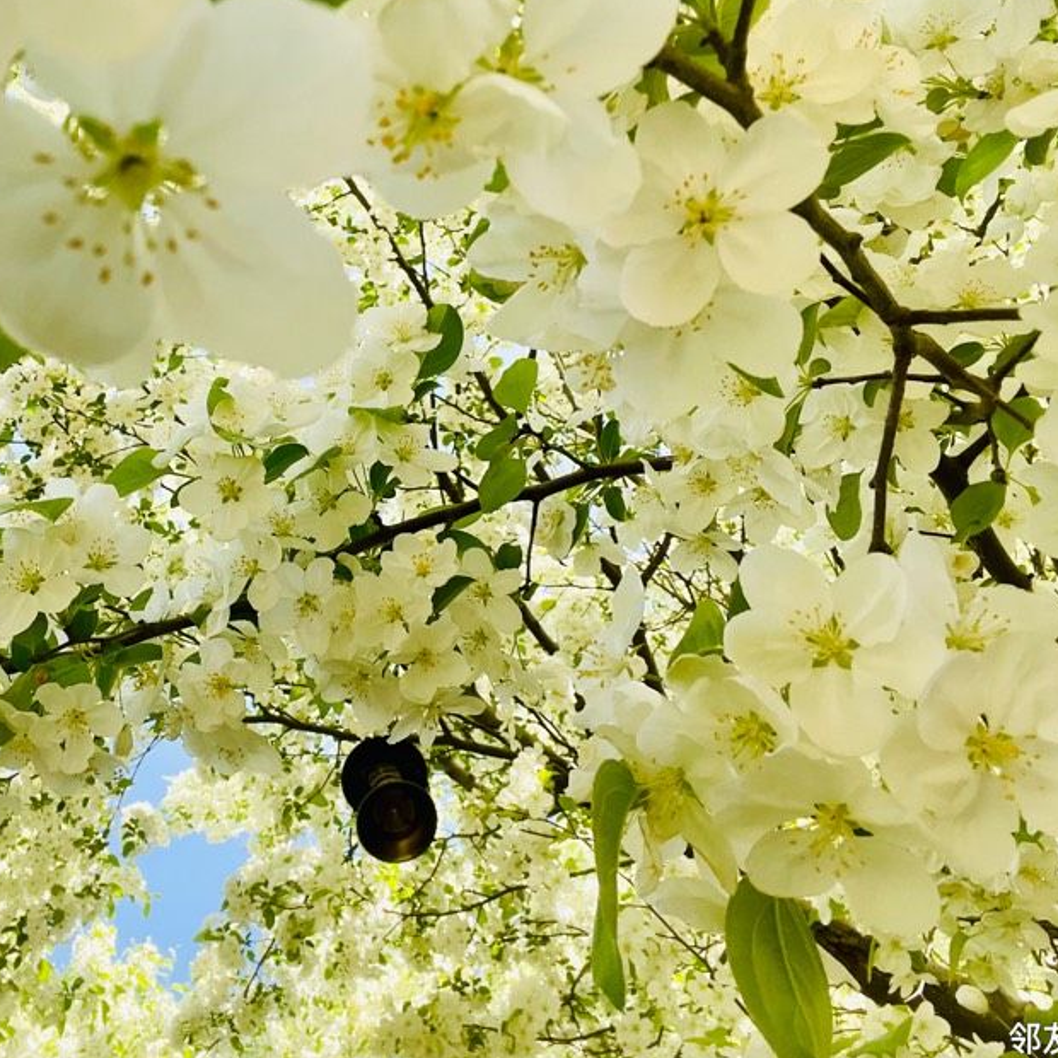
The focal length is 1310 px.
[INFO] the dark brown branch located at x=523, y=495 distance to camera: 57 centimetres
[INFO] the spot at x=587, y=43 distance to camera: 21 centimetres
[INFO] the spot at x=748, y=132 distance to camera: 25 centimetres
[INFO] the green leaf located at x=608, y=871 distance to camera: 26 centimetres
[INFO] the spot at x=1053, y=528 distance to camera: 39 centimetres
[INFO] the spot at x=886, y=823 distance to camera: 28 centimetres
